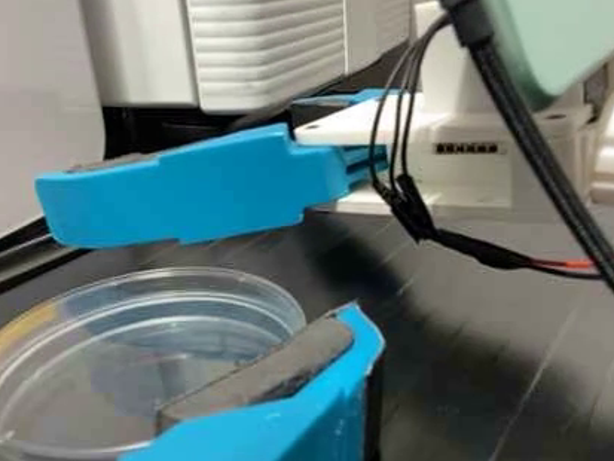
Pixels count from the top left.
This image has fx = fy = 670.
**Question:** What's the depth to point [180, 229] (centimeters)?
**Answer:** 23.2

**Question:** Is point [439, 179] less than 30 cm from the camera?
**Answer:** Yep.

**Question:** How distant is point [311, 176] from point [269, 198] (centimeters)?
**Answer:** 1.6

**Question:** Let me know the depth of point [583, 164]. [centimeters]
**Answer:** 17.8

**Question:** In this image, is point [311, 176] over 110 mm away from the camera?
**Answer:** Yep.

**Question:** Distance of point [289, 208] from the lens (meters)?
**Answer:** 0.223

